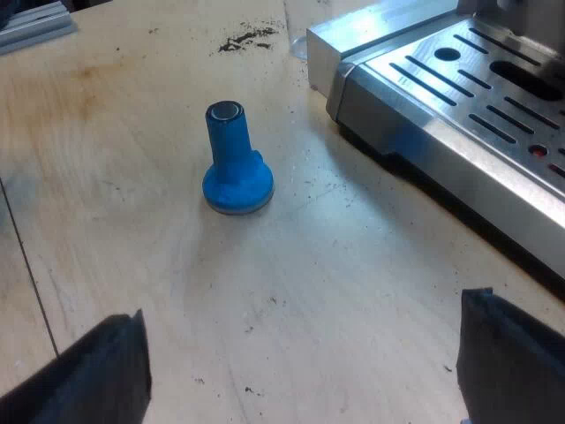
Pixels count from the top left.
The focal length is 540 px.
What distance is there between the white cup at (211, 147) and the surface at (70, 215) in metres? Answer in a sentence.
I can't tell, because I don't see any white cup.
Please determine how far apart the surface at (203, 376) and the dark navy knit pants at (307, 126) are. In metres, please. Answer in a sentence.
This photo doesn't show any dark navy knit pants.
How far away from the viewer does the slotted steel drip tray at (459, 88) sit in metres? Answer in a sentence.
I'd estimate 0.362 metres.
